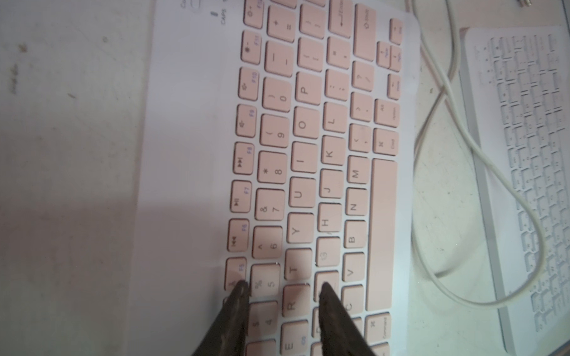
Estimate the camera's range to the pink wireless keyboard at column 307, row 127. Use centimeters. 10.2 cm
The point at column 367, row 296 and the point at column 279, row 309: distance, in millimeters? 50 mm
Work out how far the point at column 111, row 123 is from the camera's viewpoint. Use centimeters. 7.8 cm
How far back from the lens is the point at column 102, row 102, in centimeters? 7.7 cm
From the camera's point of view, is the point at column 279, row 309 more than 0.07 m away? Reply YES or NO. YES
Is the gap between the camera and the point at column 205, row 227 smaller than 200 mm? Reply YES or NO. YES
